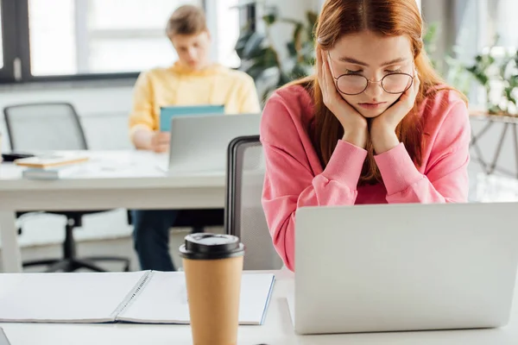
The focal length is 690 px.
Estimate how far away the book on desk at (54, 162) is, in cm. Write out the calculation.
Edges: (14, 162), (89, 158)
True span ~ 24.1 cm
Apparent span = sqrt((89 - 14)**2 + (162 - 158)**2) = 75 px
Depth = focal length * true span / apparent span = 690 * 24.1 / 75 = 221.7 cm
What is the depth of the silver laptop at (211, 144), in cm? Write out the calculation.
Edges: (170, 135), (258, 133)
True span ~ 25.9 cm
Apparent span = sqrt((258 - 170)**2 + (135 - 133)**2) = 88 px
Depth = focal length * true span / apparent span = 690 * 25.9 / 88 = 203.1 cm
